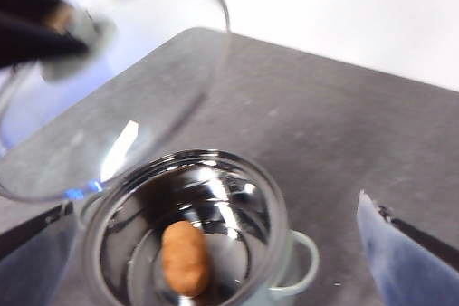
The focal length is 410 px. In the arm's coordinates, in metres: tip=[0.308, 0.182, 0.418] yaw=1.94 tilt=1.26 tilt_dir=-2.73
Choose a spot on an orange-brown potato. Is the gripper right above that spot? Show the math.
Orange-brown potato: at (184, 252)
Going straight down, the gripper lands: below the image
Offset right in the image ≈ -0.082 m
Offset up in the image ≈ 0.189 m
Image right, in the arm's axes = (cos(yaw), sin(yaw)) = (cos(1.94), sin(1.94)) = (-0.361, 0.933)
Image up, in the arm's axes = (-sin(yaw), cos(yaw)) = (-0.933, -0.361)
Move = offset right * image right + offset up * image up = -0.082 * (-0.361, 0.933) + 0.189 * (-0.933, -0.361) = (-0.147, -0.145) m
New position = tip + move = (0.308, 0.182) + (-0.147, -0.145) = (0.161, 0.037) m
Length of the move = sqrt((-0.147)^2 + (-0.145)^2) = 0.206 m
Lined up (within 0.02 m)? 0.206 >= 0.02, so no
